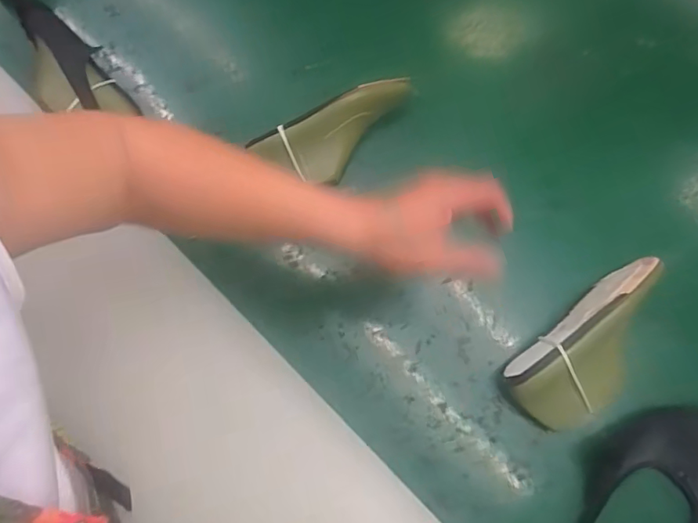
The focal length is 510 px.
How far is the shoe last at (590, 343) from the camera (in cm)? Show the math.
Edge pixels: (508, 401), (662, 262)
Actual span ~ 24.0 cm
Span in pixels = sqrt((662 - 508)**2 + (401 - 262)**2) = 207 px
Depth = focal length * actual span / span in pixels = 510 * 24.0 / 207 = 59.1 cm
